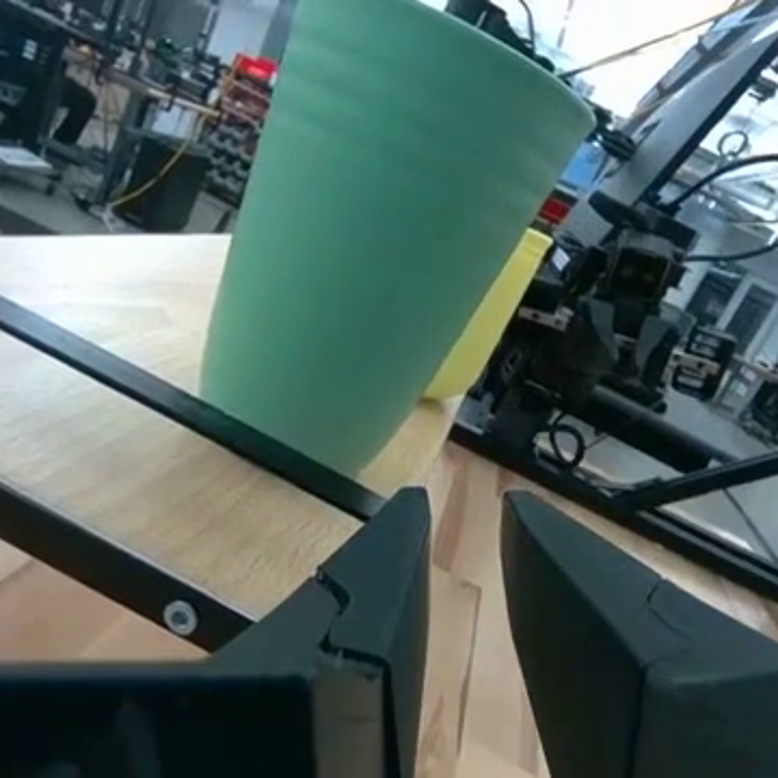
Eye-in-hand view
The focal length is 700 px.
(1) Which direction and how far sideways to align the fingertips with the green cup at pixel (424, 132)?
Solution: 6mm left
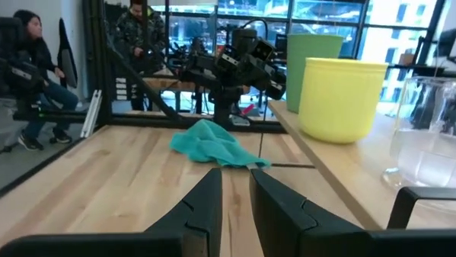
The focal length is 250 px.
(2) Which direction and how far sideways to align the fingertips with the handle at pixel (411, 194)?
Solution: 90mm right
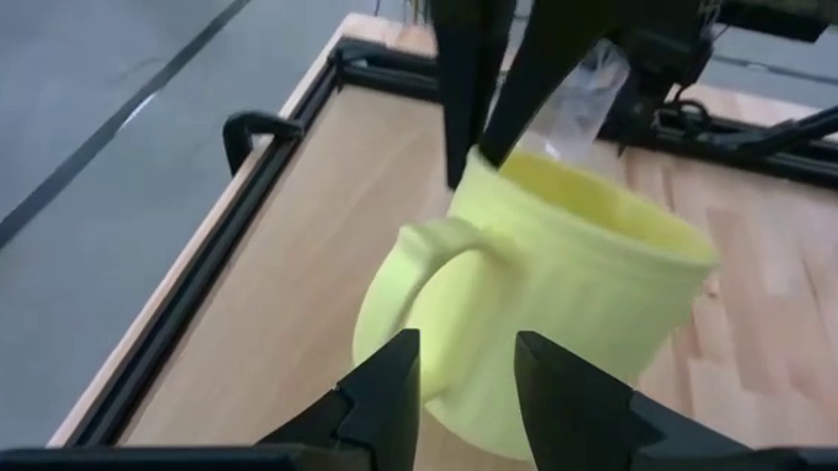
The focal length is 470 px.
(3) Which direction and how far sideways to align the fingertips with the yellow mug at pixel (557, 257)?
Solution: 24mm right
